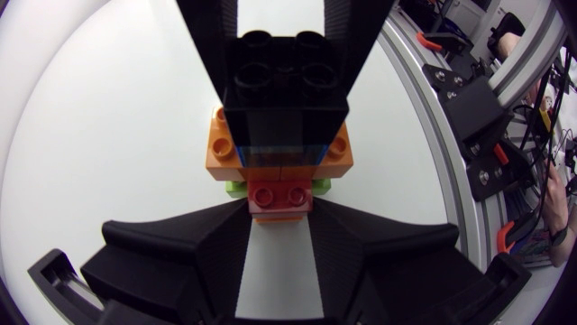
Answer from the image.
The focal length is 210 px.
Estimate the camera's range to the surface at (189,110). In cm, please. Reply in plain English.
The estimated depth of the surface at (189,110) from the camera is 19 centimeters.
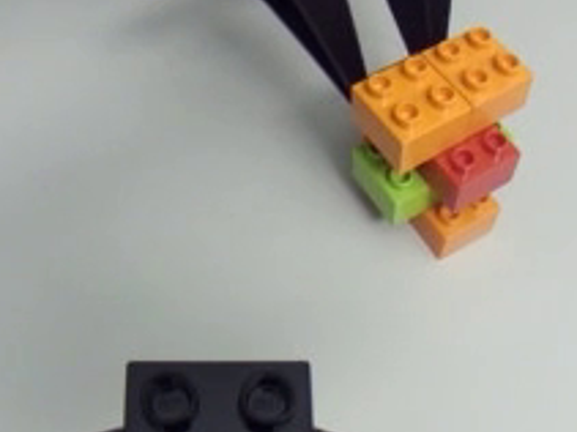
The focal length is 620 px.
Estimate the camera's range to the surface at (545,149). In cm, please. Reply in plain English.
The estimated depth of the surface at (545,149) from the camera is 30 centimeters.
